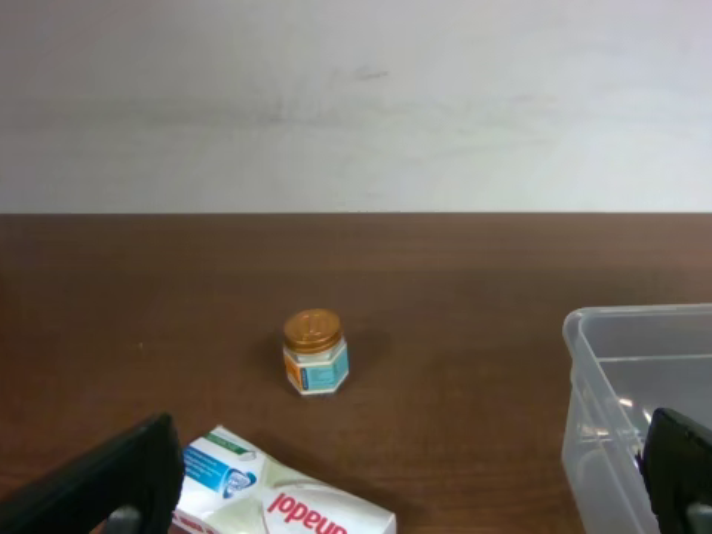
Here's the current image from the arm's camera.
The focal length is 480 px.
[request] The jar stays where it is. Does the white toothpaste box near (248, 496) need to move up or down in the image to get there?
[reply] up
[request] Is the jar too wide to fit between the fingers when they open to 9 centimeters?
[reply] no
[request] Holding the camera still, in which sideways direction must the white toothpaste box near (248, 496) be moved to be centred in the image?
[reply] right
